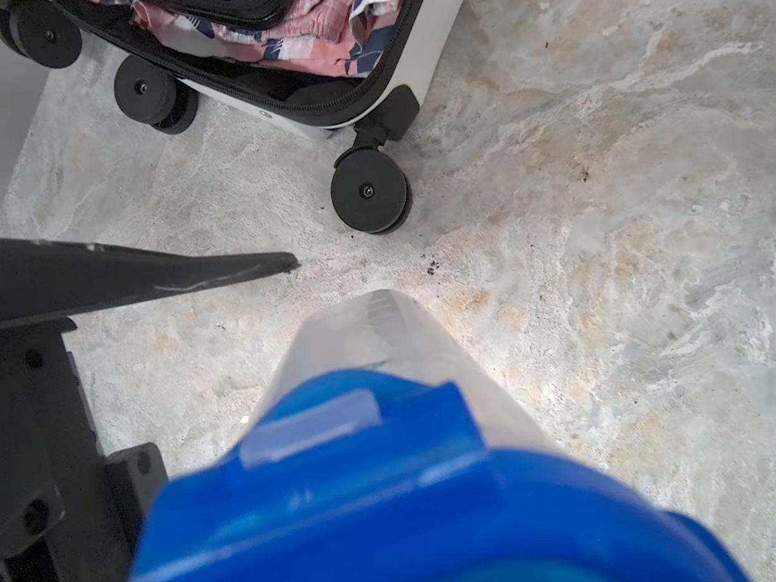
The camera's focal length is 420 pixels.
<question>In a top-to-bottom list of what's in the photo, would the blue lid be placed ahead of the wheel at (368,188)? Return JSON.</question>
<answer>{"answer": "no"}</answer>
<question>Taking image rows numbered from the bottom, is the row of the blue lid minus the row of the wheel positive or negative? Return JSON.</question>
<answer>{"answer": "negative"}</answer>
